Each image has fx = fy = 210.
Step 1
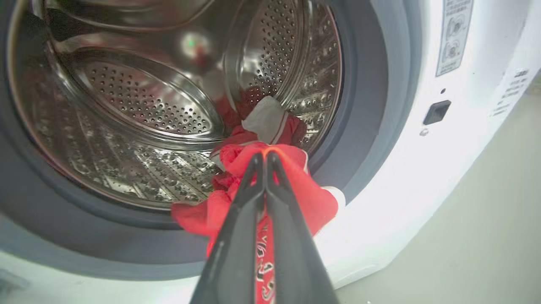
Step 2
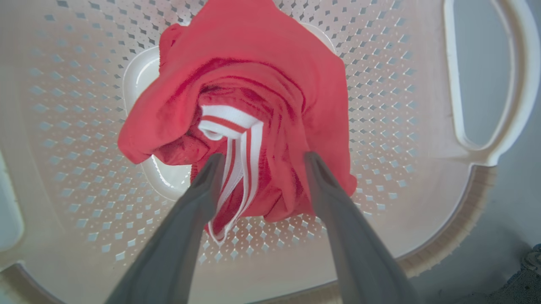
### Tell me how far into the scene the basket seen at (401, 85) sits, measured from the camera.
6.8 inches

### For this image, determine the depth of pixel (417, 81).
6.3 inches

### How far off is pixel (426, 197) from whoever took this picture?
5.9 inches

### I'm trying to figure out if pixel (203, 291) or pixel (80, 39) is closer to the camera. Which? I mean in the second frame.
Pixel (203, 291)

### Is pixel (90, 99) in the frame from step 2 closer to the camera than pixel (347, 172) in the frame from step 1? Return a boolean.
True

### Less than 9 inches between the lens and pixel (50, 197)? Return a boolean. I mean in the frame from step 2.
True

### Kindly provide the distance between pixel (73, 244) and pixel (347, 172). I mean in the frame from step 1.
10.7 inches

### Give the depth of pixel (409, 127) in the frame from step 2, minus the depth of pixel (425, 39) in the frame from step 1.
1.7 inches

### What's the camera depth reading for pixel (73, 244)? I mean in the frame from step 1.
6.4 inches

